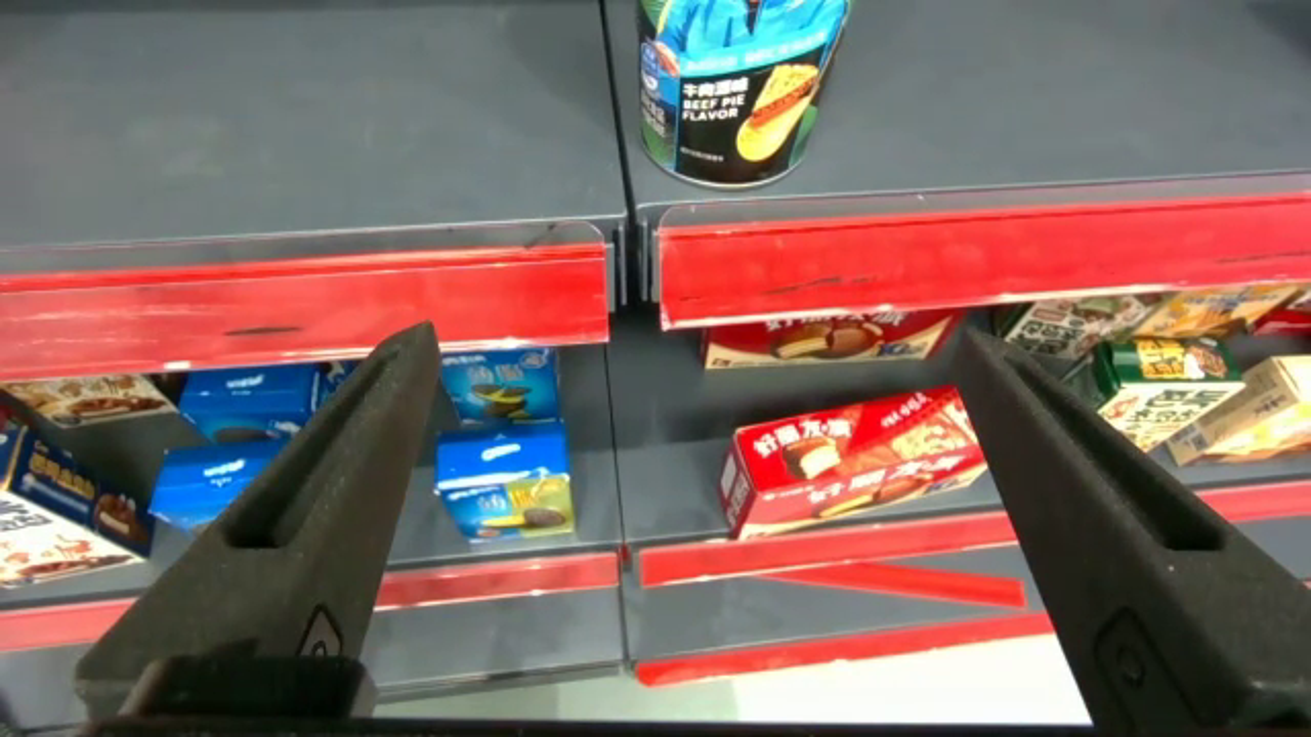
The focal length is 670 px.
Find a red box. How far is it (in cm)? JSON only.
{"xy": [840, 461], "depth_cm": 52.3}
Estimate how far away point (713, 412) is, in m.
0.660
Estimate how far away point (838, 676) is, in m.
1.026
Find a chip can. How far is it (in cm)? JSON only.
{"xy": [734, 58], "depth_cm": 20.7}
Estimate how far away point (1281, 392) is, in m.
0.528
